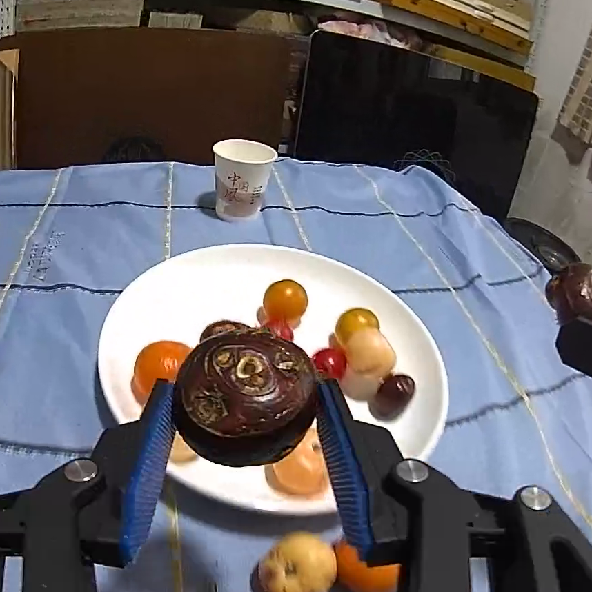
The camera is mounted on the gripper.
Would sliding the dark maroon fruit at (395,393) a little rightward in the image bring it nearer to the white paper cup? no
Which side edge of the image does the dark maroon fruit at (395,393) fail to be nearer to than the white paper cup, left or right? left
Does a rightward nudge carry the white plate at (191,290) toward the centre or away from the centre of the image? toward the centre
